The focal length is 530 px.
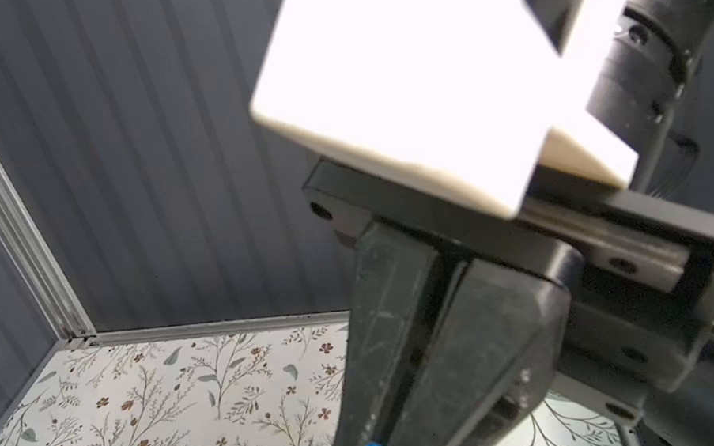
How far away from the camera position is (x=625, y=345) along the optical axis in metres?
0.14

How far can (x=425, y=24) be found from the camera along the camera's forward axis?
0.06 m

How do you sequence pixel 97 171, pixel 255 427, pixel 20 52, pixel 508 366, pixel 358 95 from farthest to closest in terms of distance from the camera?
pixel 97 171 > pixel 20 52 > pixel 255 427 > pixel 508 366 > pixel 358 95

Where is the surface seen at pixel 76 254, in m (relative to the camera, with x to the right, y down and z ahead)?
(-0.425, 0.045, 0.754)

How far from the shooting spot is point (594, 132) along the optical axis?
3.75 inches

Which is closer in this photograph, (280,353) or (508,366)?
(508,366)

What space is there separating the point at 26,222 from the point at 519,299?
2.599 feet

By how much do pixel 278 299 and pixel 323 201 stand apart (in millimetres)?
626

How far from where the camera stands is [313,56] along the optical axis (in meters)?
0.07

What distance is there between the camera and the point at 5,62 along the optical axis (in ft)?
2.00

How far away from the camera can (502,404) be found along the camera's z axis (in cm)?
15.4

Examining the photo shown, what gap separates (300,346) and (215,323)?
0.665 feet

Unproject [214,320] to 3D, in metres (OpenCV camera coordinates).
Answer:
(-0.222, 0.141, 0.792)

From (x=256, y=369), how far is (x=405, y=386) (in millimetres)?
537

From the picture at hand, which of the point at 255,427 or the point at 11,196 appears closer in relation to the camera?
the point at 255,427

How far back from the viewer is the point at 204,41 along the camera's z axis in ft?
1.91

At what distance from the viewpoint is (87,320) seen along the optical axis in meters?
0.81

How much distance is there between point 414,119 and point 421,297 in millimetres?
72

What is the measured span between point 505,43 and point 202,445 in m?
0.58

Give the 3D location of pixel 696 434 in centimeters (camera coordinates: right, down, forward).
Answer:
(19.9, 11.9, 34.3)

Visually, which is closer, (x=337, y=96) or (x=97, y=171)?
(x=337, y=96)

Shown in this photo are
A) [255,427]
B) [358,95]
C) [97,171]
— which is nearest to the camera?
[358,95]

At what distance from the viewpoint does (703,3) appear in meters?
0.17
